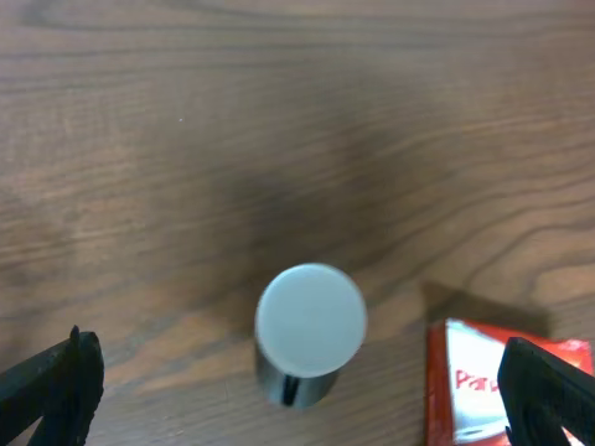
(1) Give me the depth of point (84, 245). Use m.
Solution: 0.223 m
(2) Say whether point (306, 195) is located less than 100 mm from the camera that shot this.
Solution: No
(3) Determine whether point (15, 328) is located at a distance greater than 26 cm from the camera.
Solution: No
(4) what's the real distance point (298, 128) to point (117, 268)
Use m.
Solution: 0.137 m
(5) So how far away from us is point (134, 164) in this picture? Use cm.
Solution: 24.2 cm
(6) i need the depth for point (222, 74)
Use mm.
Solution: 271 mm
